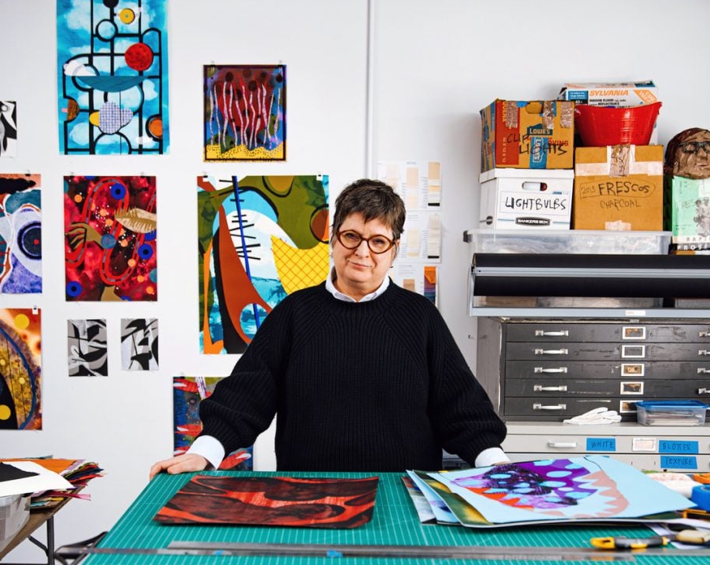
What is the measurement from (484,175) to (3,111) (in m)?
2.12

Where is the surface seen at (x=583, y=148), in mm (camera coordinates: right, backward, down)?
(883, -2705, -519)

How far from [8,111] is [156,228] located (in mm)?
823

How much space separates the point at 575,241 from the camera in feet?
8.99

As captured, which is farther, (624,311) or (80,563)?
(624,311)

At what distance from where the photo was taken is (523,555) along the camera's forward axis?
0.95 meters

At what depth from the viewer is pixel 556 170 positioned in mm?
2702

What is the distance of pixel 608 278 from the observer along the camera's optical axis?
8.52ft

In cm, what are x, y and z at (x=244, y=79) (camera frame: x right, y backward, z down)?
(-48, -305, -88)

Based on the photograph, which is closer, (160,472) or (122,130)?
(160,472)

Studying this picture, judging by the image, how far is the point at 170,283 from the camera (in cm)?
311

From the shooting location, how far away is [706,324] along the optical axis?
2691 mm

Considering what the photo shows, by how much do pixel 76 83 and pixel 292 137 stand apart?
975 mm

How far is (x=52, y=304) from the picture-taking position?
3128mm

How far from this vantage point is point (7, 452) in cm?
315

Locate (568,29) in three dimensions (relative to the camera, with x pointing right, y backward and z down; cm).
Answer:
(93, -303, -110)

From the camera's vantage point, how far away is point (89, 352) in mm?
3127

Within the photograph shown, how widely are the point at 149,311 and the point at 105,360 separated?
0.95ft

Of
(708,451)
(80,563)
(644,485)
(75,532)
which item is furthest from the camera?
(75,532)

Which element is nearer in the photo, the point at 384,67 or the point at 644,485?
the point at 644,485

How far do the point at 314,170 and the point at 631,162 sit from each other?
130 cm

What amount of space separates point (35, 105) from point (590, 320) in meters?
2.52

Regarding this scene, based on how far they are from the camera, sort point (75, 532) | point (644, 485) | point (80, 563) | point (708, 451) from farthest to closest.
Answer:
point (75, 532) > point (708, 451) > point (644, 485) > point (80, 563)
